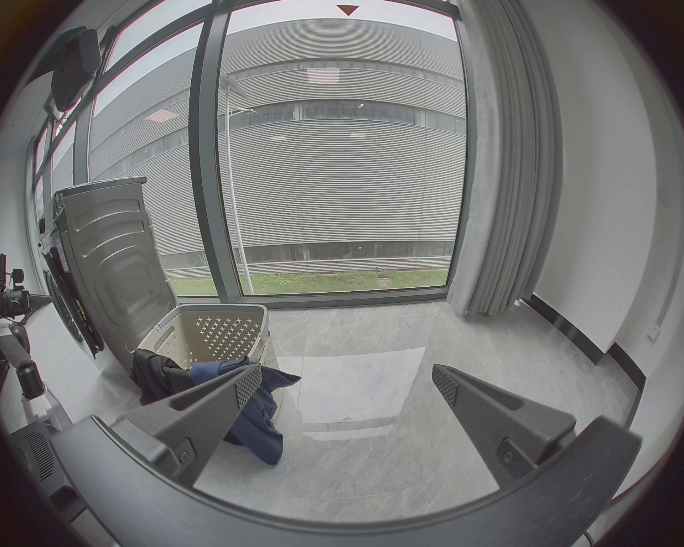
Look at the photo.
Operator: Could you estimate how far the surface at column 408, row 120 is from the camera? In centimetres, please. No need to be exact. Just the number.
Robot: 78
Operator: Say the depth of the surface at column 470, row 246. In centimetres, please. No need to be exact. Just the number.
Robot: 85
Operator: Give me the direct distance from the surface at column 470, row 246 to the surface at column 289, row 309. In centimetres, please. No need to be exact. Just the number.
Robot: 110
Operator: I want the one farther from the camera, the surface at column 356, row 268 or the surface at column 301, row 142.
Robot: surface at column 356, row 268
